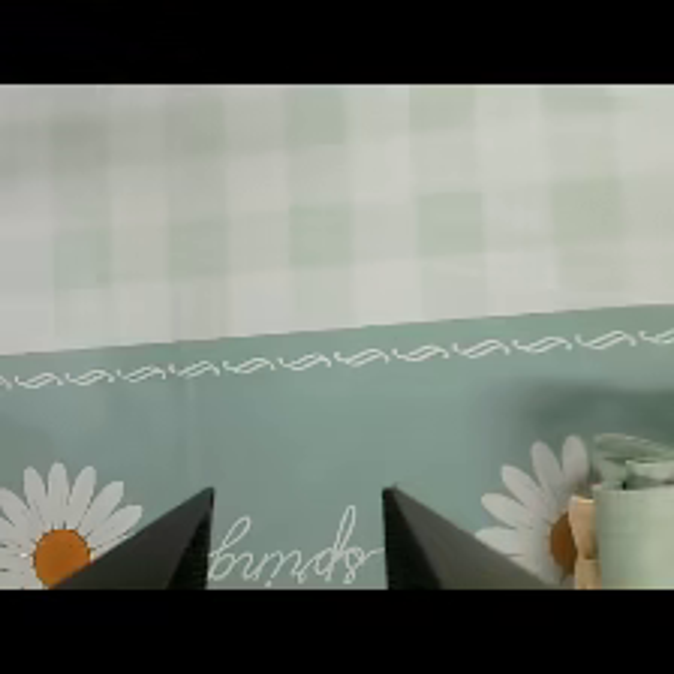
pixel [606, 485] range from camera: 35.9 centimetres
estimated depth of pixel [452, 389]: 41.5 centimetres
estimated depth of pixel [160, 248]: 45.2 centimetres
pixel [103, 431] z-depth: 44.5 centimetres
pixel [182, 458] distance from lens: 43.6 centimetres
